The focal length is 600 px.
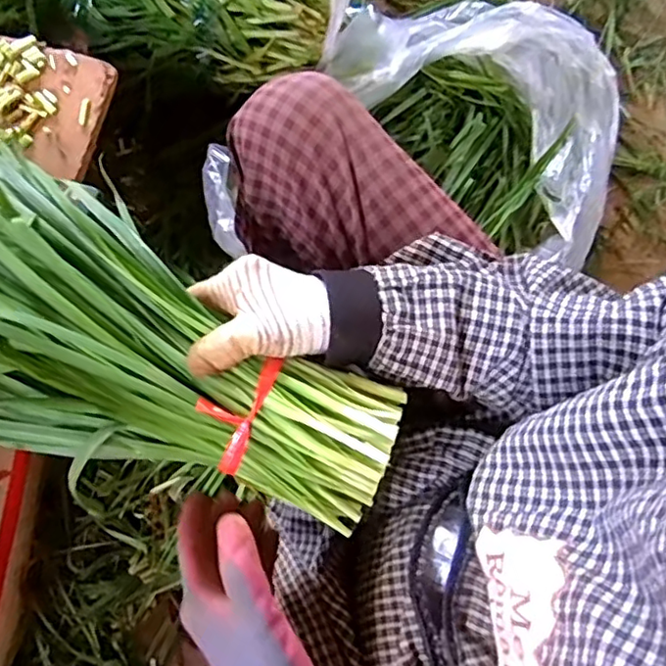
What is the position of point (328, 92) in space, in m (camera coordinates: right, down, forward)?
(-0.007, -0.181, 0.447)

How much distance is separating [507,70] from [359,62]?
26.8 centimetres

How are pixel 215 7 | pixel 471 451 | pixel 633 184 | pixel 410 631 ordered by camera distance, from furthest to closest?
pixel 633 184
pixel 215 7
pixel 471 451
pixel 410 631

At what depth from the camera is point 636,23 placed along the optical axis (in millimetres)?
1023

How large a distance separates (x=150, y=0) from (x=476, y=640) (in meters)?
0.692

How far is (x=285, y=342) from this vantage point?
1.200ft

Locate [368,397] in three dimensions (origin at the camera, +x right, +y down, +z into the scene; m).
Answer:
(0.019, 0.040, 0.387)

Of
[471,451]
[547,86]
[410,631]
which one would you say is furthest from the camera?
[547,86]

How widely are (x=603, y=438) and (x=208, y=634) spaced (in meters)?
0.248

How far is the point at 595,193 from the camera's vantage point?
0.791m

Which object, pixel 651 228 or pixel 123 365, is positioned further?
pixel 651 228

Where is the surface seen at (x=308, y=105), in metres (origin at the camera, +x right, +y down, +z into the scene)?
(-0.022, -0.171, 0.443)

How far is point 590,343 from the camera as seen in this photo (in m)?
0.383

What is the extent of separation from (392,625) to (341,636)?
0.055 metres

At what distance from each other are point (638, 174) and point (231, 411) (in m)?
0.840

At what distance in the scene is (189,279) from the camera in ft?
2.341

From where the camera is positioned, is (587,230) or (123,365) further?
(587,230)

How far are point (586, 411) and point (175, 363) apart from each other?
0.226m

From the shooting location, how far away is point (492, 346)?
1.296 ft

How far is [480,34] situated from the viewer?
0.833 metres

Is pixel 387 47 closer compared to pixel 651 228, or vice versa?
pixel 387 47

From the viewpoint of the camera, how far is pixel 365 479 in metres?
0.367

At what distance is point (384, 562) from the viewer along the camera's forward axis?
0.423 metres
